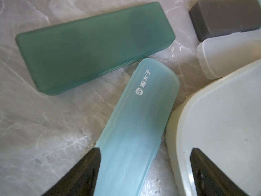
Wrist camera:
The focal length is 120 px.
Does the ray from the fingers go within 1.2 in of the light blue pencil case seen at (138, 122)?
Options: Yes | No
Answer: Yes
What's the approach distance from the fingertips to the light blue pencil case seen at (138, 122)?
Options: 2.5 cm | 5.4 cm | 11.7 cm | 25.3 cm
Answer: 5.4 cm
